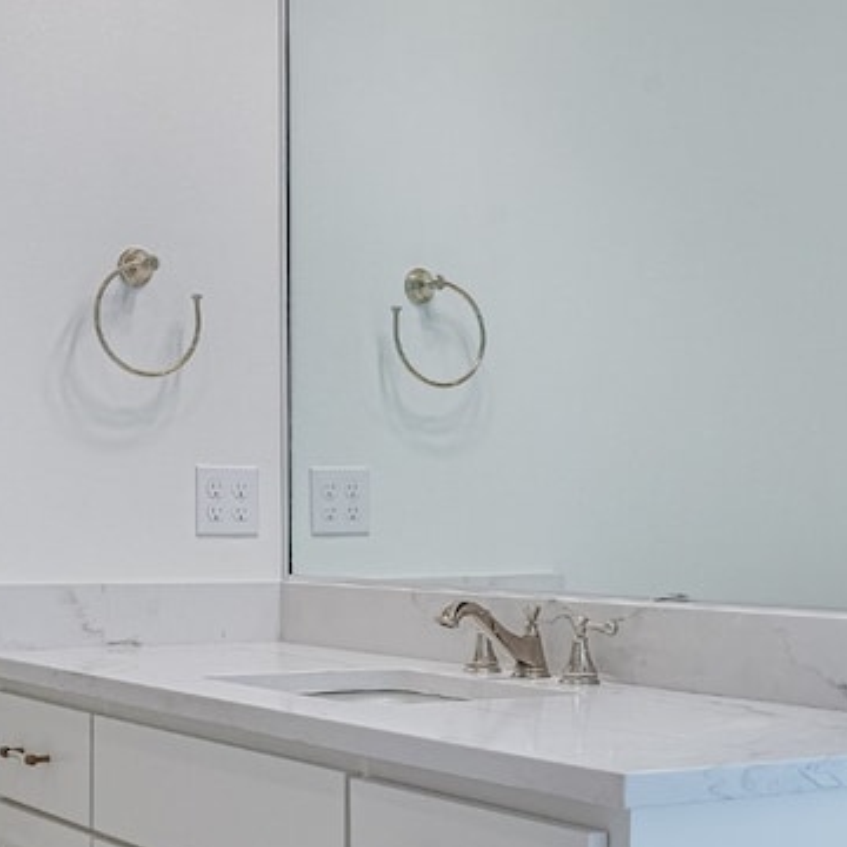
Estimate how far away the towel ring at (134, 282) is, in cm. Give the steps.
Edges: (147, 250), (147, 382)
True size: about 19.7 cm
Size in pixels = 382 - 250 = 132 px
Focal length: about 1870 px
Distance = focal length * true size / size in pixels = 1870 * 19.7 / 132 = 279.1 cm
